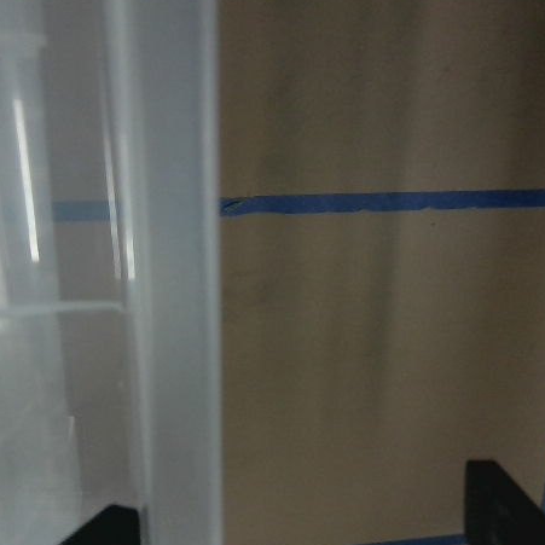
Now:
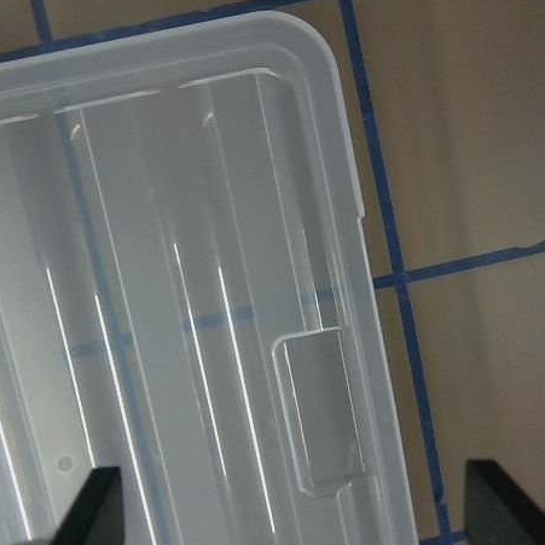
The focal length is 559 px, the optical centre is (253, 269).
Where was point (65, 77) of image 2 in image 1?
out of view
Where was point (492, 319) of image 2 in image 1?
out of view
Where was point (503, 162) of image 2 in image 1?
out of view
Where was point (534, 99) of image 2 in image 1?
out of view
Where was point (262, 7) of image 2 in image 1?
out of view
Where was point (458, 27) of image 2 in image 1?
out of view
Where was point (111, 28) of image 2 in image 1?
out of view
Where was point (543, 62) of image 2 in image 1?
out of view
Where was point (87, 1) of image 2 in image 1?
out of view
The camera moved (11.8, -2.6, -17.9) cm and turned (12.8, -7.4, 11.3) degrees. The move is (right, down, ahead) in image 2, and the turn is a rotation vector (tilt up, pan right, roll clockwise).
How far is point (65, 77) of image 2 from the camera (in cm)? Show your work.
In image 1: out of view, so can't triangulate
Estimated depth ≈ 26.7 cm
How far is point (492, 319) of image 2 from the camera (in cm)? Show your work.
In image 1: out of view, so can't triangulate
Estimated depth ≈ 47.6 cm
